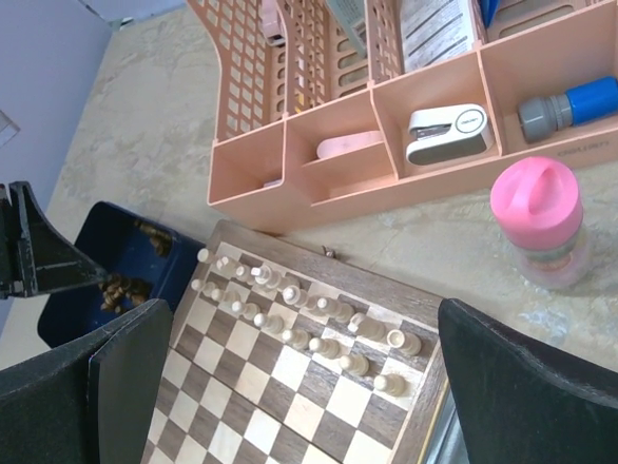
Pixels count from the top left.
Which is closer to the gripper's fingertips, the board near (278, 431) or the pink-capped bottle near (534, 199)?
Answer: The pink-capped bottle
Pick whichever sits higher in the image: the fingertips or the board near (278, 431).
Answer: The fingertips
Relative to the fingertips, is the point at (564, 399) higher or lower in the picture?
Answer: Lower
